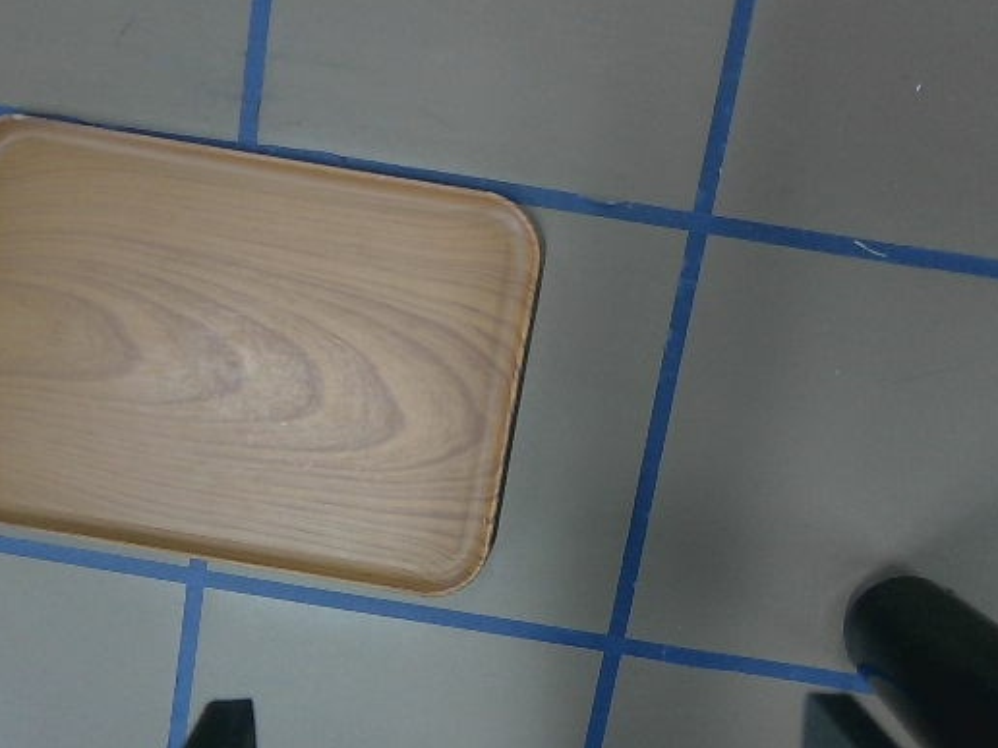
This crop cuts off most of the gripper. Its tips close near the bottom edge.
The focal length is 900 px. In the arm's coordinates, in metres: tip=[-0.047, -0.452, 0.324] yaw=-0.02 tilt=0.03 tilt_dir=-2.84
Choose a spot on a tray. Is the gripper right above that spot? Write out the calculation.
Tray: pixel (223, 354)
Going straight down, the gripper lands at: (496, 427)
Gap right in the image ≈ -0.150 m
Gap up in the image ≈ 0.043 m
Image right, in the arm's axes = (cos(yaw), sin(yaw)) = (cos(-0.02), sin(-0.02)) = (1.000, -0.020)
Image up, in the arm's axes = (-sin(yaw), cos(yaw)) = (0.020, 1.000)
Move = gap right · image right + gap up · image up = -0.150 · (1.000, -0.020) + 0.043 · (0.020, 1.000) = (-0.149, 0.046) m
Goal = tip + move = (-0.047, -0.452) + (-0.149, 0.046) = (-0.196, -0.406) m
Length of the move = √((-0.149)² + 0.046²) = 0.156 m
Lined up (within 0.02 m)? 0.156 ≥ 0.02, so no
